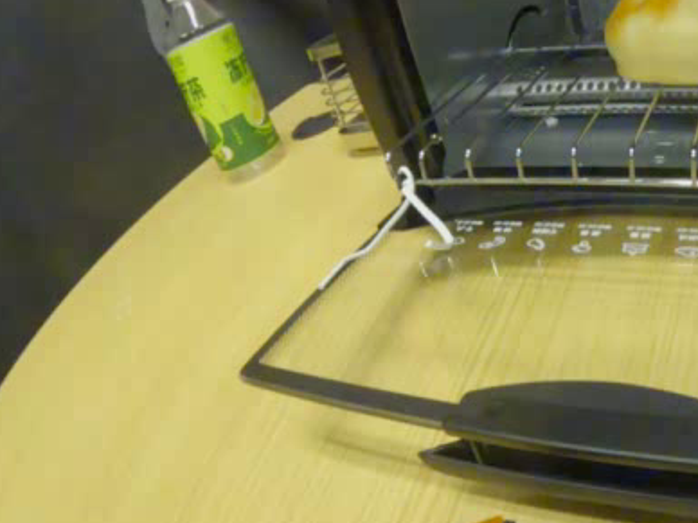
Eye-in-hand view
1. Can you tell how far the surface at (457, 311) is from the camera?
24.6 cm.
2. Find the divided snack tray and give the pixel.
I don't see any divided snack tray in this image.
3. Locate the door handle and estimate the distance from the camera (cm).
(616, 423), 12.2 cm
4. Looking at this photo, what's the depth of the surface at (488, 310)?
23.9 cm.
